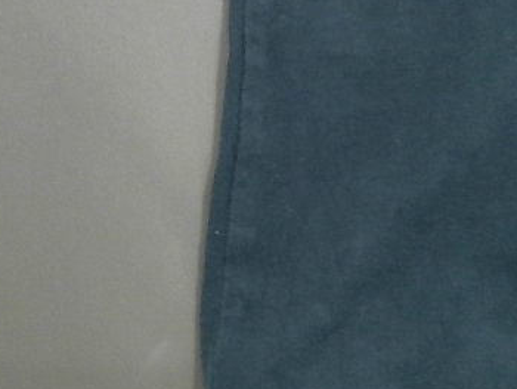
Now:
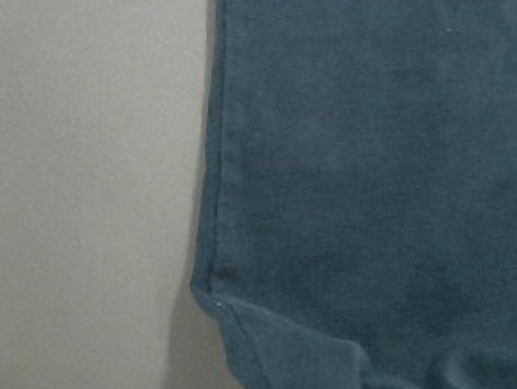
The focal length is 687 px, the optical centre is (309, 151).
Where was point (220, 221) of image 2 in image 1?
[245, 105]
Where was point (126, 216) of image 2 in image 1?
[147, 100]
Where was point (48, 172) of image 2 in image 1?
[64, 54]
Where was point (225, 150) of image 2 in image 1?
[248, 32]
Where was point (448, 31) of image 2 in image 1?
out of view
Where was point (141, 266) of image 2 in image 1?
[163, 151]
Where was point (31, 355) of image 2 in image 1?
[54, 240]
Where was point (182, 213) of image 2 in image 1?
[205, 98]
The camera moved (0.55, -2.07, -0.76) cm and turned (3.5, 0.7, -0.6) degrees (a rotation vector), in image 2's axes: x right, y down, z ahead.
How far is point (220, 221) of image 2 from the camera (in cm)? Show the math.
In image 1: (245, 105)
Lens distortion: small
Without the rotation = (245, 105) rotated by (-3.5, -0.7, 0.6) degrees = (237, 146)
Shift in y = 146 - 221 = -75 px
Pixels from centre = 146 - 151 = -5 px
Depth = (focal length * move down - pixels from centre * move ahead) / shift = (687 * (-2.07) - (-5) * (-0.76)) / (-75) = (-1422.09 - 3.8) / (-75) = -1425.89 / (-75) = 19.0 cm
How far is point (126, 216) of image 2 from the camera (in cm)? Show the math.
In image 1: (147, 100)
Lens distortion: small
Without the rotation = (147, 100) rotated by (-3.5, -0.7, 0.6) degrees = (139, 140)
Shift in y = 140 - 216 = -76 px
Pixels from centre = 140 - 151 = -11 px
Depth = (focal length * move down - pixels from centre * move ahead) / shift = (687 * (-2.07) - (-11) * (-0.76)) / (-76) = (-1422.09 - 8.36) / (-76) = -1430.45 / (-76) = 18.8 cm
